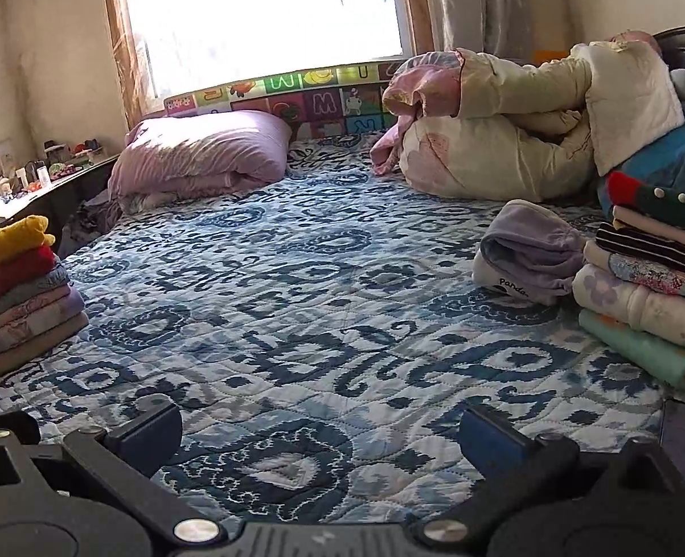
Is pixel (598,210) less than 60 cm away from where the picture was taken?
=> No.
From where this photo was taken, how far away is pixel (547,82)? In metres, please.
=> Estimated at 0.851 m.
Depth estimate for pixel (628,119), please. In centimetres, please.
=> Depth: 79.3 cm.
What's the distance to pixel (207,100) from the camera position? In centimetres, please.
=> Somewhere near 182.1 cm.
